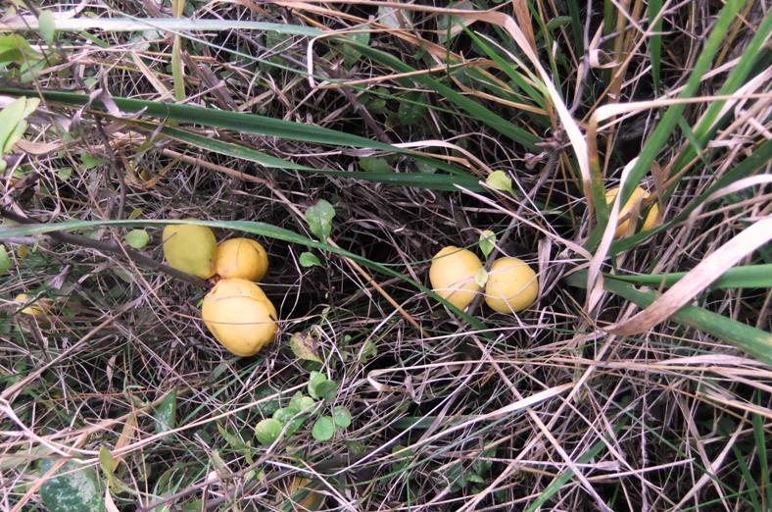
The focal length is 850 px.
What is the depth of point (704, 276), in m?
0.370
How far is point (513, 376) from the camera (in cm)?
50.1
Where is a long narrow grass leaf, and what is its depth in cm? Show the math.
Pixel: (696, 319)
Edges: (572, 274), (770, 348)
Size in pixels = sqrt((770 - 572)^2 + (348 - 274)^2) = 211 px
Real size: about 9.2 cm
Depth = focal length * real size / size in pixels = 850 * 9.2 / 211 = 37.1 cm
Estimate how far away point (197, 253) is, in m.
0.477
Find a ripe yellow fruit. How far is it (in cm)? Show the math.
Pixel: (239, 316)
Edges: (215, 284), (264, 345)
Size in pixels = sqrt((264 - 215)^2 + (345 - 284)^2) = 78 px
Real size: about 4.3 cm
Depth = focal length * real size / size in pixels = 850 * 4.3 / 78 = 46.9 cm
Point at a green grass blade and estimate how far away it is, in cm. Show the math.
Pixel: (333, 173)
Edges: (139, 123), (483, 190)
Size in pixels = sqrt((483 - 139)^2 + (190 - 123)^2) = 350 px
Real size: about 18.8 cm
Depth = focal length * real size / size in pixels = 850 * 18.8 / 350 = 45.7 cm
